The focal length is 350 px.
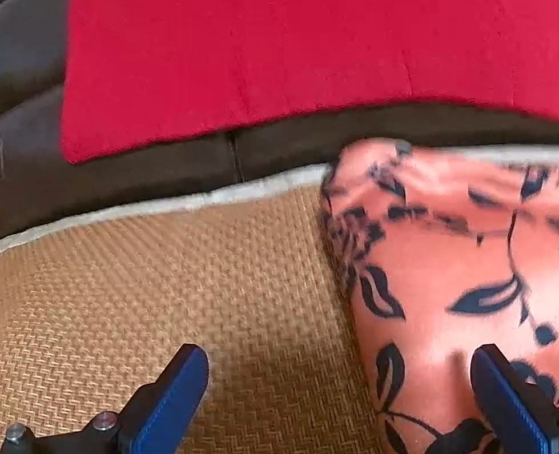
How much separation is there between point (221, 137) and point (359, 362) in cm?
29.1

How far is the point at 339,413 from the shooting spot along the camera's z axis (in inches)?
6.11

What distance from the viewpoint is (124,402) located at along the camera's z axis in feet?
0.565

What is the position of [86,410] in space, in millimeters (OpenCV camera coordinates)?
(-122, 106, 167)

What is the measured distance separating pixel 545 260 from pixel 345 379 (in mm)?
117

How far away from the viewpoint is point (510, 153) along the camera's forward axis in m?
0.341

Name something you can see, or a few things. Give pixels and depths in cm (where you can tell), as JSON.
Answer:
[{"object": "woven mat", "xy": [179, 293], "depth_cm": 23.6}, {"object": "flat red cloth", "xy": [327, 7], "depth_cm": 34.5}, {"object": "dark brown sofa seat", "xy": [7, 47]}]

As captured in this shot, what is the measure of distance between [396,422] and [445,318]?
42mm

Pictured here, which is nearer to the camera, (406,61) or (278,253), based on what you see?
(278,253)

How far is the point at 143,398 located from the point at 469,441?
0.099 m

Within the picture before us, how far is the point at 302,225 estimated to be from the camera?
27.4 cm

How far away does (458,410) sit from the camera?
0.093 metres

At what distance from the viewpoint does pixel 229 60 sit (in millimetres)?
355

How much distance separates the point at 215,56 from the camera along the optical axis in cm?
35.4

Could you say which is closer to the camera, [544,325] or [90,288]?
[544,325]

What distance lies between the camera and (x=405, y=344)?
11.6 centimetres

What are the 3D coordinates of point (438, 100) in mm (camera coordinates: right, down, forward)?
(178, -150, 357)

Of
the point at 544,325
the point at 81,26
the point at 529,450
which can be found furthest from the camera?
the point at 81,26
